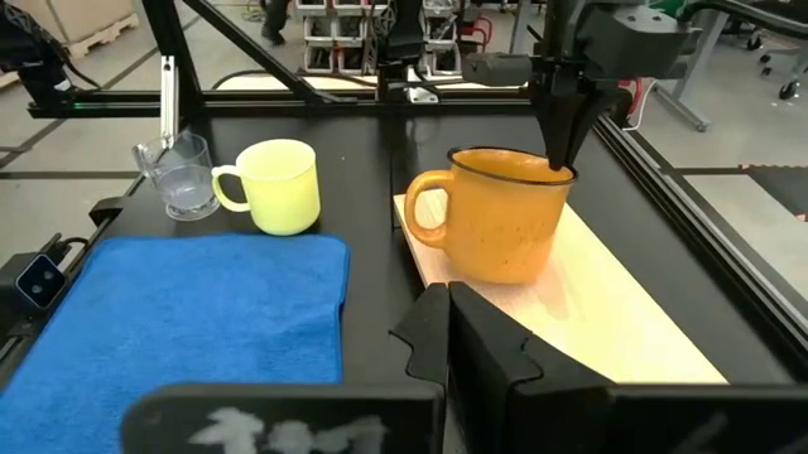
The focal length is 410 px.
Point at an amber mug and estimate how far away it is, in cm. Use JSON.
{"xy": [503, 187], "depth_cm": 33.1}
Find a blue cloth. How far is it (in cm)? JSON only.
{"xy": [203, 309], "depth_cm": 40.5}
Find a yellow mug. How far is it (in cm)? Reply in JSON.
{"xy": [275, 169], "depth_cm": 46.9}
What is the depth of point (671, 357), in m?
0.358
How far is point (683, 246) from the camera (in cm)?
49.4
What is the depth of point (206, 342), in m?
0.377
